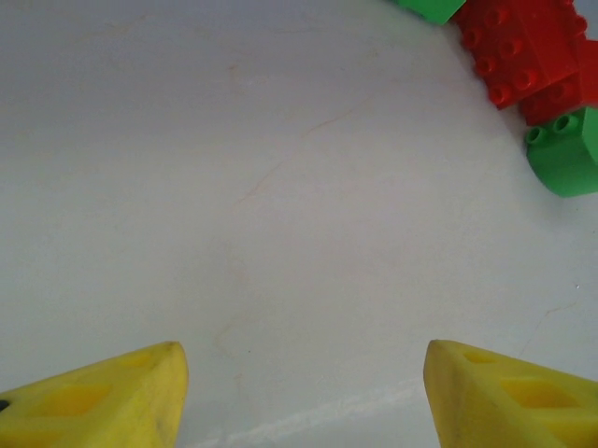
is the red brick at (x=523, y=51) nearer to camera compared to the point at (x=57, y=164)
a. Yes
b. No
b
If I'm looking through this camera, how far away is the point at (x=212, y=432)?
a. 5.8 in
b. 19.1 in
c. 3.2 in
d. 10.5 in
a
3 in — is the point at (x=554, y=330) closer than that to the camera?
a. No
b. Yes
a
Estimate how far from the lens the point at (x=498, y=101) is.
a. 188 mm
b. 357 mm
a
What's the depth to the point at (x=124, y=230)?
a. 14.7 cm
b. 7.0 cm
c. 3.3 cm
a
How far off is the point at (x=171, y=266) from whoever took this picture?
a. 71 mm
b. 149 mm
b
